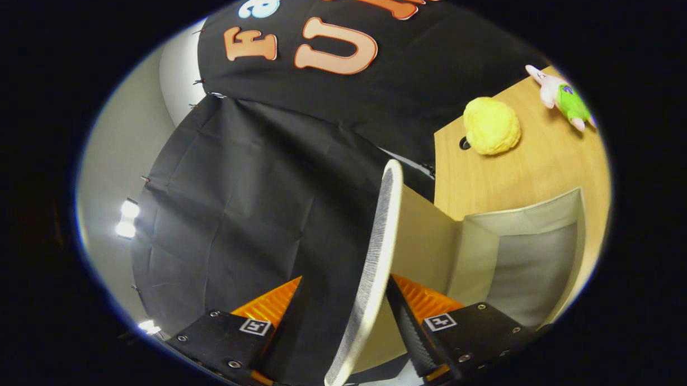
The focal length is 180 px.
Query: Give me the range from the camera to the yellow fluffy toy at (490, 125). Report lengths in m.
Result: 0.282 meters.
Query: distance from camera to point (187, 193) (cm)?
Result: 60.1 centimeters.
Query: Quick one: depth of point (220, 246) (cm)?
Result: 58.8 centimeters.
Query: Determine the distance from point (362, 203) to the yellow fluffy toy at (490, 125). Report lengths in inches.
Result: 24.7 inches.
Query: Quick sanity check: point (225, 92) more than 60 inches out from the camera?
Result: No.
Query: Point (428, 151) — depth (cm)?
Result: 89.8 centimeters.
